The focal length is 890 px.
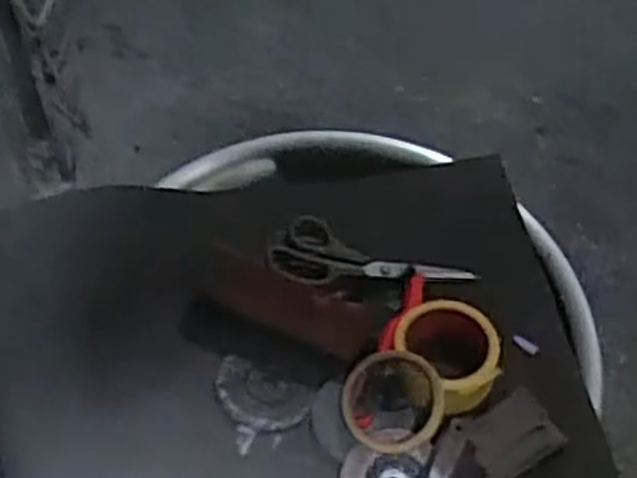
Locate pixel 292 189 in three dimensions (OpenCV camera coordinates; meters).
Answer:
(-0.026, -0.050, 0.896)

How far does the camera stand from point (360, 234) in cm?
87.5

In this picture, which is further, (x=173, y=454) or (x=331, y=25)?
(x=331, y=25)

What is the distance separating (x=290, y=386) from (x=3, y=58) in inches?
23.58

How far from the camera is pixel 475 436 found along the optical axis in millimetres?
749

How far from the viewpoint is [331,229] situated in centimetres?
86.2

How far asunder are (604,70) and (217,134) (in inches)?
24.23

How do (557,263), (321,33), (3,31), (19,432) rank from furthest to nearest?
(321,33) > (3,31) > (557,263) > (19,432)

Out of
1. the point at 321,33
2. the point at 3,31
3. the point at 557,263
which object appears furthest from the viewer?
the point at 321,33

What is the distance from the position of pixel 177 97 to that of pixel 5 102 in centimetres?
38.9

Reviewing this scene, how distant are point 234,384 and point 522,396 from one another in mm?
248

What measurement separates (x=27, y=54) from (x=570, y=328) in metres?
0.754

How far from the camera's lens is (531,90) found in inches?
54.23

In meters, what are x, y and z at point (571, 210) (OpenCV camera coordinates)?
(0.365, -0.041, 1.286)

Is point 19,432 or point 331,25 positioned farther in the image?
point 331,25

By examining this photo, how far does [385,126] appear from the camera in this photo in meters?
1.440

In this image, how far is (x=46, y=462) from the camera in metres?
0.712

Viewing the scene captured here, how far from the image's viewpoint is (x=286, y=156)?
0.907 metres

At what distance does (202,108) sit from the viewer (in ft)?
4.742

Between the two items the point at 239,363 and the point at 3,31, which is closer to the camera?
the point at 239,363

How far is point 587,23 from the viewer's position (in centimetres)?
133.6

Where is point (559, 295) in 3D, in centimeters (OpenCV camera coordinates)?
(23.0, 5.4, 85.1)

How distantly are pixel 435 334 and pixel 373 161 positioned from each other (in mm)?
212
